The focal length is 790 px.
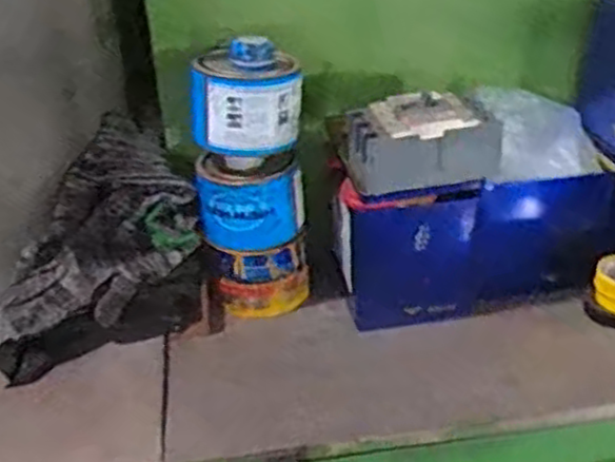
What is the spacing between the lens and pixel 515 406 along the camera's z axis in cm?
74.0

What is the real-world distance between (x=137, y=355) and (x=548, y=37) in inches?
22.70

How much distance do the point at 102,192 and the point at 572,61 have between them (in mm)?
543

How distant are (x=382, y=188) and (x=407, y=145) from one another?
0.149 feet

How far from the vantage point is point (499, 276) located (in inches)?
33.66

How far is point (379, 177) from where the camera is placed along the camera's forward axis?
2.397 ft

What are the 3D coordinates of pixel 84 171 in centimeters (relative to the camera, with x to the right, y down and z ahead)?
(-20.8, -5.6, 75.1)

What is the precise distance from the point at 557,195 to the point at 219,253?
0.356m

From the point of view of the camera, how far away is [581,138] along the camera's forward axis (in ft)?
2.968

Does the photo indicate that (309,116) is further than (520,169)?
Yes

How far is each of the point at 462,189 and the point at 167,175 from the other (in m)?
0.301

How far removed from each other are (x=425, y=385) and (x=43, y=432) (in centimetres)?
36.1

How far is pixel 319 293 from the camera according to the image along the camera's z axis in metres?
0.927

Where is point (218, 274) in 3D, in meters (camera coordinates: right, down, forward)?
(-0.092, 0.045, 0.824)

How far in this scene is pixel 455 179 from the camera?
76.0cm

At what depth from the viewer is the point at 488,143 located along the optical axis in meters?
0.751

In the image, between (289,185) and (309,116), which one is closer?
(289,185)

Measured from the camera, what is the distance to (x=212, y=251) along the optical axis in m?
0.817

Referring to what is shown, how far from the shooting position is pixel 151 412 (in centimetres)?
76.3

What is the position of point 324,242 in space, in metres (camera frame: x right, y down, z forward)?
(0.020, 0.012, 0.891)

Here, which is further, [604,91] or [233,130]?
[604,91]
